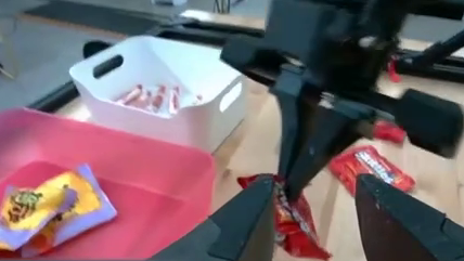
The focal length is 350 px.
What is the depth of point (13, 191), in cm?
33.5
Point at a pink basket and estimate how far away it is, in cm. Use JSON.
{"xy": [25, 145], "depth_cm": 39.5}
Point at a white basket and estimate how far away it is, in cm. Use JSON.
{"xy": [150, 60], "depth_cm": 52.4}
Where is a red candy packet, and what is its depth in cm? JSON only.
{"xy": [295, 225], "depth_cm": 23.1}
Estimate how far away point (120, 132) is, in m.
0.350
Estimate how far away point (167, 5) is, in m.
3.613
